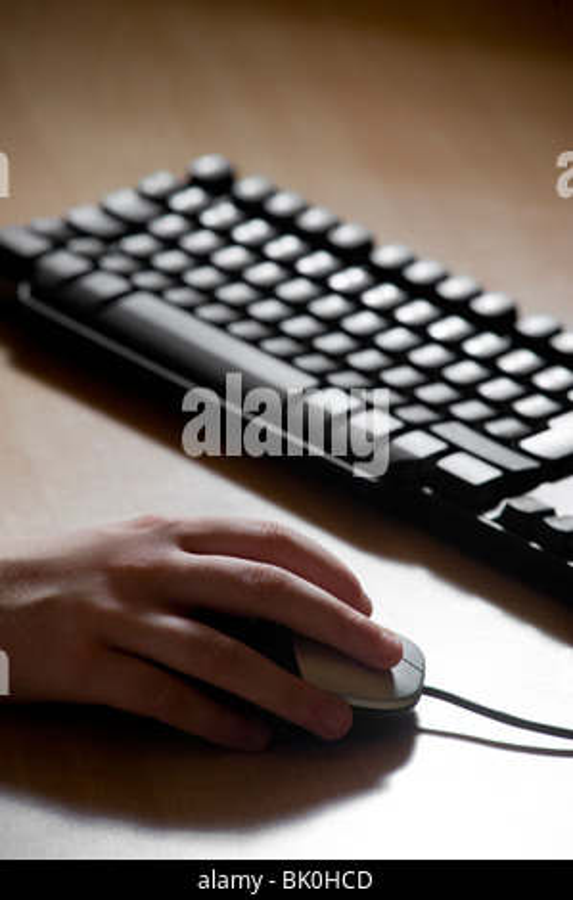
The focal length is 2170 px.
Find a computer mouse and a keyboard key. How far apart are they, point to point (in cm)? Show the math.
Computer mouse: pixel (336, 667), depth ≈ 87.0 cm
Keyboard key: pixel (196, 345), depth ≈ 108.7 cm
Gap across the image ≈ 15.4 cm
Depth gap = 108.7 − 87.0 = 21.7 cm
Distance = √(gap across the image² + depth gap²) = √(15.4² + 21.7²) = 26.6 cm
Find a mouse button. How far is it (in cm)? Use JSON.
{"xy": [355, 676], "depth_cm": 86.8}
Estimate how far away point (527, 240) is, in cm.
123.0
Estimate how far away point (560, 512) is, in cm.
96.8
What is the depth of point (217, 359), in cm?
107.5
